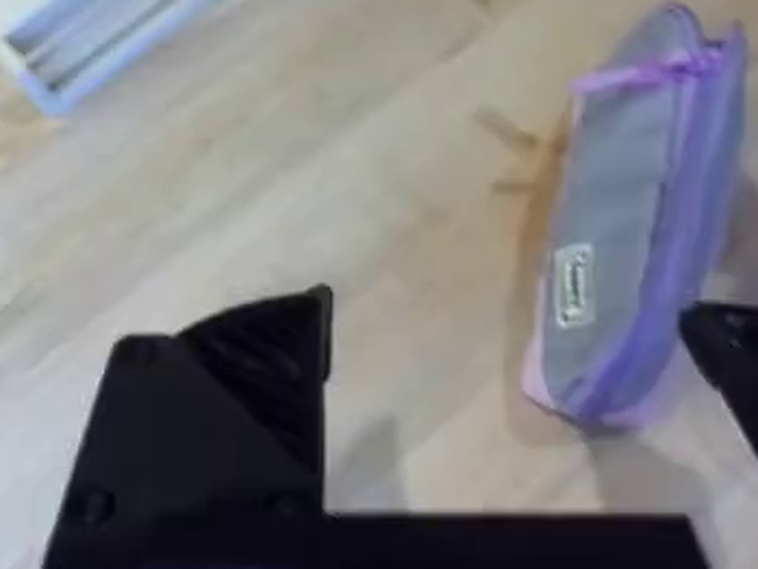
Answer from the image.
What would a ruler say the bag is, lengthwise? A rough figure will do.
8in

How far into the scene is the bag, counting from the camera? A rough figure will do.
14in

